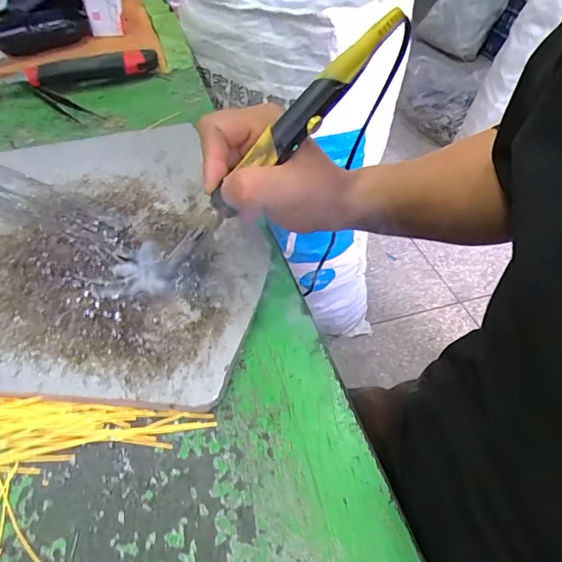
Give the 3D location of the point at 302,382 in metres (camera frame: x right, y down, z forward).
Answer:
(0.012, 0.059, 0.252)

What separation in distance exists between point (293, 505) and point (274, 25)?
503mm

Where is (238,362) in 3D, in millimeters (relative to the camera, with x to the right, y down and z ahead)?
(-25, 49, 259)

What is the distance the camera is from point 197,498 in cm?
20.8

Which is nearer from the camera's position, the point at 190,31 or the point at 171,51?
the point at 171,51

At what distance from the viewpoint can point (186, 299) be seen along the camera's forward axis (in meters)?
0.274

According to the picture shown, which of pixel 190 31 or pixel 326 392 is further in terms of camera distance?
pixel 190 31

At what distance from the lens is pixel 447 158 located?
32.4cm

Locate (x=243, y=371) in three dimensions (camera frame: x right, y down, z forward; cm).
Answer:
(-2.2, 5.4, 25.5)

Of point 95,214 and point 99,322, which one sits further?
point 95,214

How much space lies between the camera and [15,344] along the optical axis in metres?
0.245

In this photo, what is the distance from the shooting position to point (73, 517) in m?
0.198

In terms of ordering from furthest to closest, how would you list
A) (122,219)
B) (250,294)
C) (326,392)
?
(122,219) → (250,294) → (326,392)

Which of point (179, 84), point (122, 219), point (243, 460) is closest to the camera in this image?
point (243, 460)

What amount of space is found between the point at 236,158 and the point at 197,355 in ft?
0.404

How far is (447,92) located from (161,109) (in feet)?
5.391

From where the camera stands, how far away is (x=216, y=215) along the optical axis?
258mm

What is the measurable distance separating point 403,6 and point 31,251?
22.14 inches

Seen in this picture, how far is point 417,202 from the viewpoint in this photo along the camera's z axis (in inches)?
11.95

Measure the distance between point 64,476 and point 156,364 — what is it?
0.068 meters

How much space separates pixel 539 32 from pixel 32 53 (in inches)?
53.24

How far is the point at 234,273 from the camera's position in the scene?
291mm

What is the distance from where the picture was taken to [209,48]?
57.7 centimetres
